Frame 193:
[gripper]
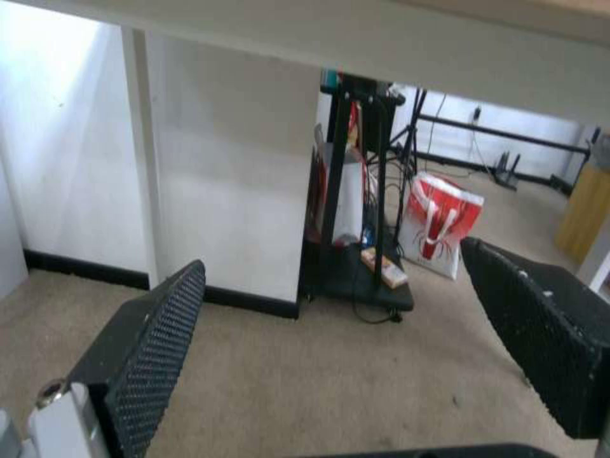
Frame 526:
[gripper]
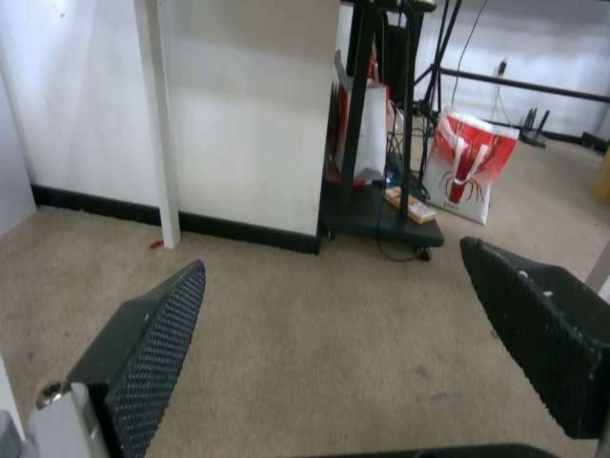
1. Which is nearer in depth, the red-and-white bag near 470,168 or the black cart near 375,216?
the black cart
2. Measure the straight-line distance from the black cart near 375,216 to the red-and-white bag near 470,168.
roughly 18.9 inches
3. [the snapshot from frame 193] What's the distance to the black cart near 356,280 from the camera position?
roughly 44.3 inches
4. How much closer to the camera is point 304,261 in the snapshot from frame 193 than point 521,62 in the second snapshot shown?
55.5 inches
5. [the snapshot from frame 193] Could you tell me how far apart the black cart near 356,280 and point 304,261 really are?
roughly 7.7 inches
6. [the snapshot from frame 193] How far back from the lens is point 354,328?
roughly 41.4 inches
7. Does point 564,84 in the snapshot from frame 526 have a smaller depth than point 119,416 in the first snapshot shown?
no
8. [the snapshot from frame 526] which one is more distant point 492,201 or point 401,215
point 492,201
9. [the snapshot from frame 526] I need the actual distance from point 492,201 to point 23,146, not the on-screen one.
roughly 72.6 inches
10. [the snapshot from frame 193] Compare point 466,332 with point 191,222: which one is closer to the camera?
point 191,222
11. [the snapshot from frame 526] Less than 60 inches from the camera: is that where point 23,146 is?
yes
